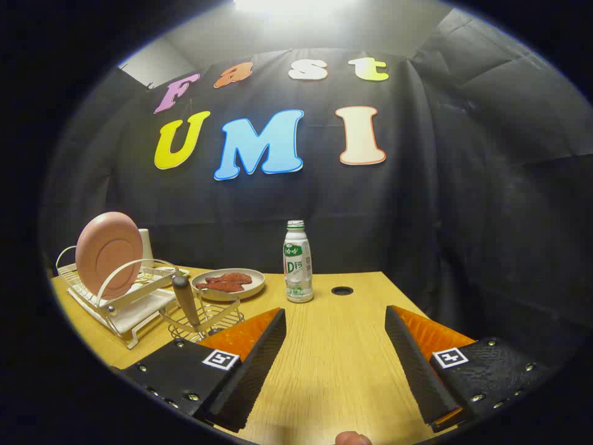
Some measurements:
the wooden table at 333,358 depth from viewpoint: 7.9 inches
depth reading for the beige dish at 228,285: 18.2 inches
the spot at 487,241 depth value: 14.5 inches
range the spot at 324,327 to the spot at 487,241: 19.8 inches
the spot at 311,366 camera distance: 7.4 inches
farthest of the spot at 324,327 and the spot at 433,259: the spot at 433,259
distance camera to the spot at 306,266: 16.0 inches
